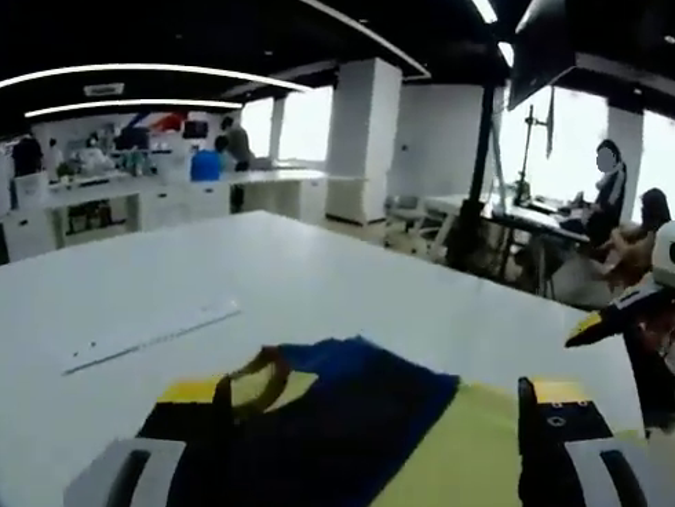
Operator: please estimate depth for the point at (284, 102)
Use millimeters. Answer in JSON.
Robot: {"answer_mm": 5390}
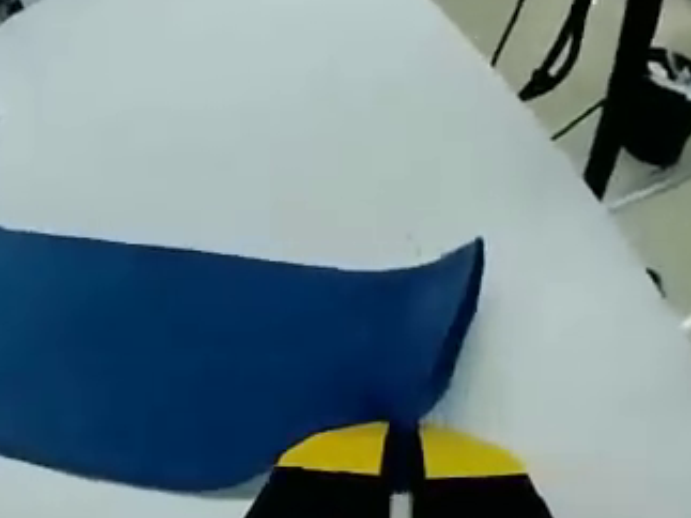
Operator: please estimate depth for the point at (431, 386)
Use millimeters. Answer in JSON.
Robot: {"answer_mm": 126}
